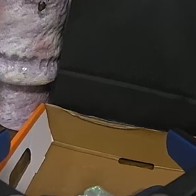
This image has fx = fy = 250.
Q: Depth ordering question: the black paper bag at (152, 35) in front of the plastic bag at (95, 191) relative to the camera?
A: no
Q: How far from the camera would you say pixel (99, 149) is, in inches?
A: 15.1 inches
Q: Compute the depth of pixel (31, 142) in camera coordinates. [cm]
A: 31.1 centimetres
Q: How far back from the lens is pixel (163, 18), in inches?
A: 12.1 inches
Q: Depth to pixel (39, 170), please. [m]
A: 0.329 metres
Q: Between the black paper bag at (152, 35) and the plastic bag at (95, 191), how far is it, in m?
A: 0.212 metres
